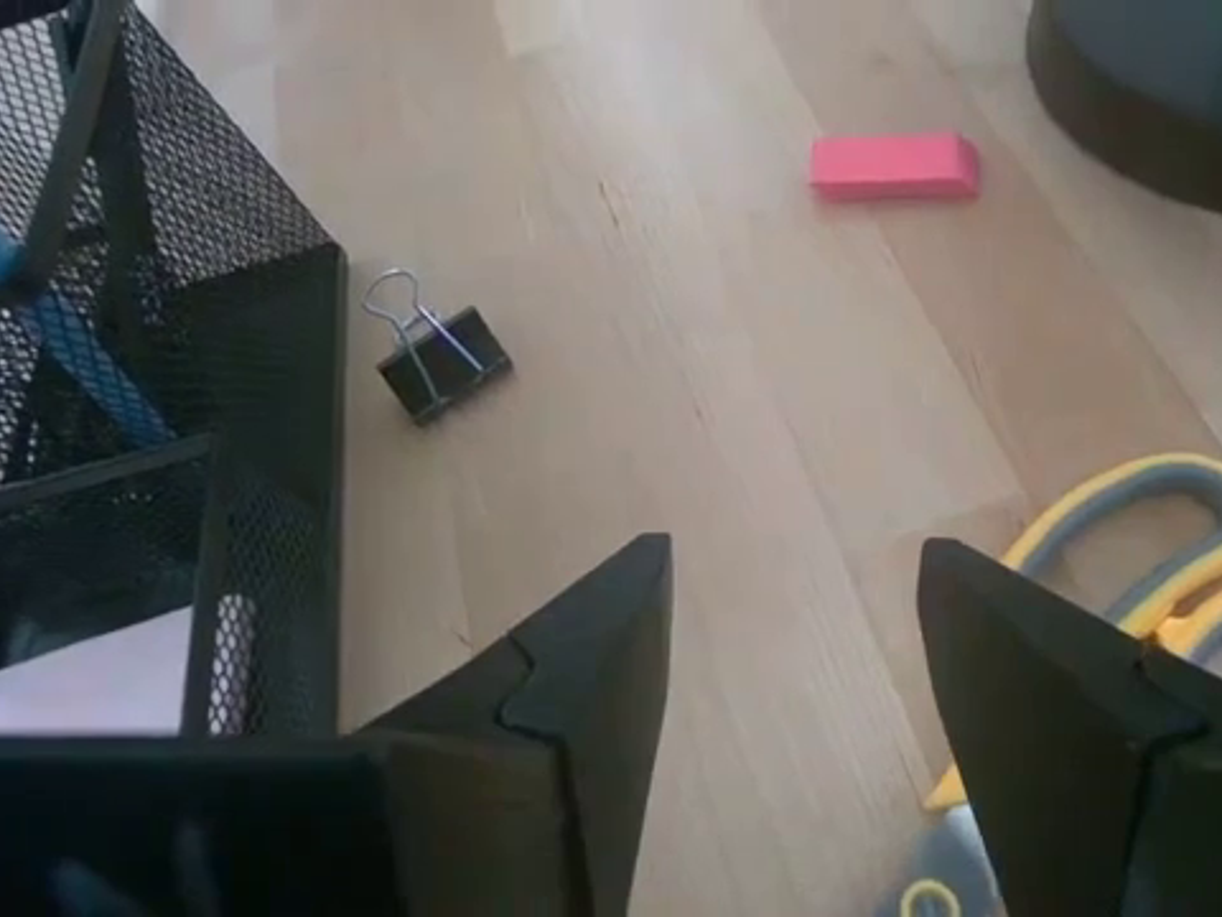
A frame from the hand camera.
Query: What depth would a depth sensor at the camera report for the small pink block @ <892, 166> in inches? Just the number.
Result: 9.8
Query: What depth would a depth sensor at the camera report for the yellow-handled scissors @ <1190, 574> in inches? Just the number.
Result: 6.8
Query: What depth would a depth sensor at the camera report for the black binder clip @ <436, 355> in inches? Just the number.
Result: 9.3
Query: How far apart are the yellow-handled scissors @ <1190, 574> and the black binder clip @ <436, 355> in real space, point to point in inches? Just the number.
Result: 7.8
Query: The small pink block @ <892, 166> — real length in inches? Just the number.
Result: 2.0
